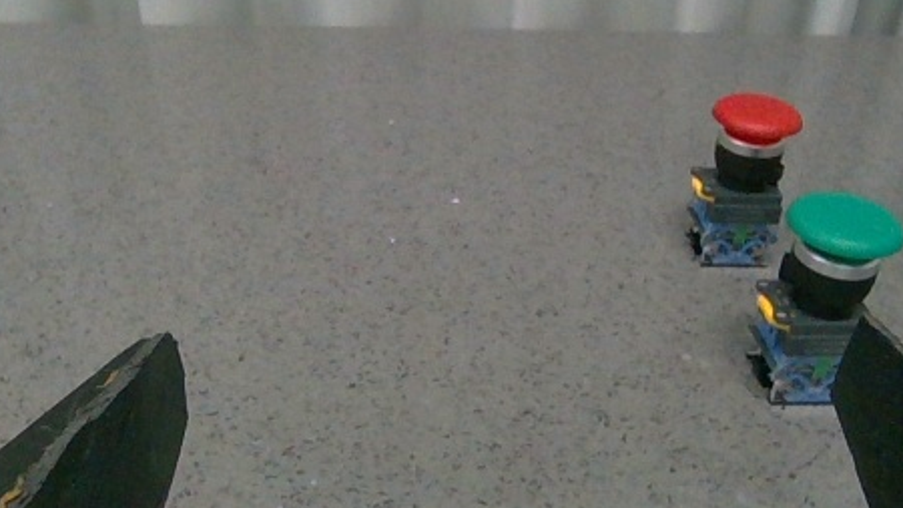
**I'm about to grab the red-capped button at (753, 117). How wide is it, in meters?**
Approximately 0.036 m

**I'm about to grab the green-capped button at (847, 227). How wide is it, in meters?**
Approximately 0.036 m

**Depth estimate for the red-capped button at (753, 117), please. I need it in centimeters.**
Approximately 34.9 cm

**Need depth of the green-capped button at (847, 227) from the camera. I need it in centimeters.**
Approximately 27.1 cm

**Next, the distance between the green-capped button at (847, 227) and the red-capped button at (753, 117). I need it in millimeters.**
Approximately 90 mm

